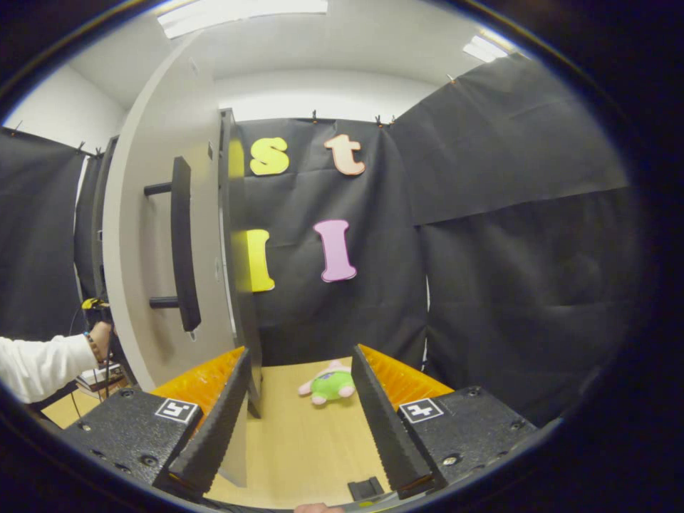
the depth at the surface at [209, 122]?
About 0.335 m from the camera.

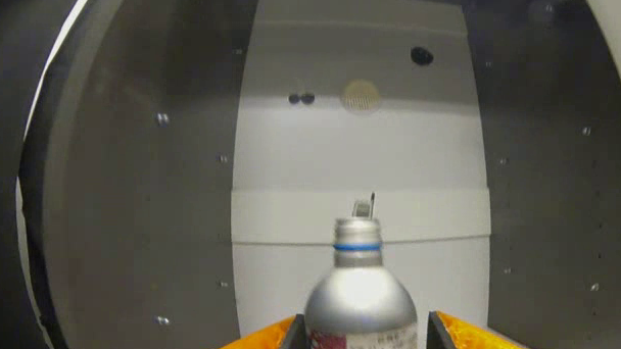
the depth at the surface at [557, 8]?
About 0.214 m from the camera.

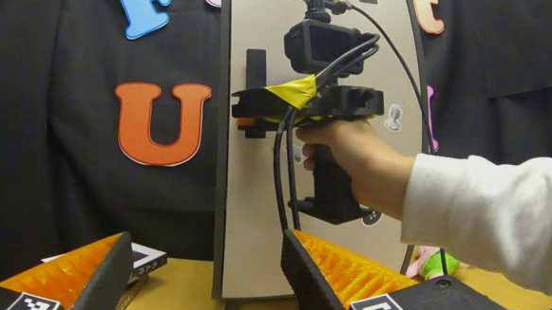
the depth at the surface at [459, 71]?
About 1.104 m from the camera.

